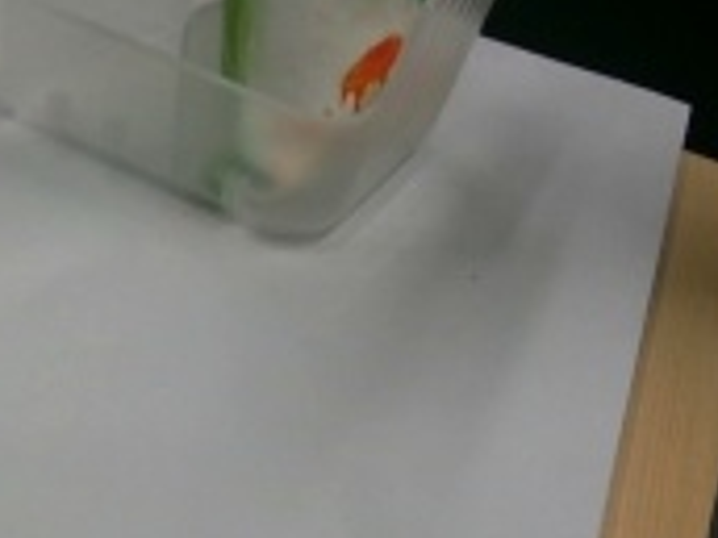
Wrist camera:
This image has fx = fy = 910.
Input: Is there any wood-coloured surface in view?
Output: Yes
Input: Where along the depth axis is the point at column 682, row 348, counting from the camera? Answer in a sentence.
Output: The point at column 682, row 348 is at a depth of 35.6 cm.
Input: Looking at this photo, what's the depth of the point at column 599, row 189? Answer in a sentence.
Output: Measured from the camera, the point at column 599, row 189 is 41.3 cm away.
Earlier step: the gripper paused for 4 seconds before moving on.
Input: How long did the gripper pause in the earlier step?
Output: 4 seconds
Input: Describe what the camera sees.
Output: A blurry view of a translucent plastic container with green and orange-red markings at the top, next to a large white sheet on a light wood surface, with a dark area beyond.
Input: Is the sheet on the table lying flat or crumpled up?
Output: Lying flat
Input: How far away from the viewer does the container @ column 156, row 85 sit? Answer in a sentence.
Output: The container @ column 156, row 85 sits 29.5 cm from the camera.
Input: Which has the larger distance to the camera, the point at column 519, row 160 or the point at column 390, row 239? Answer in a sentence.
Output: Of the point at column 519, row 160 and the point at column 390, row 239, the one farther from the camera is the point at column 519, row 160.
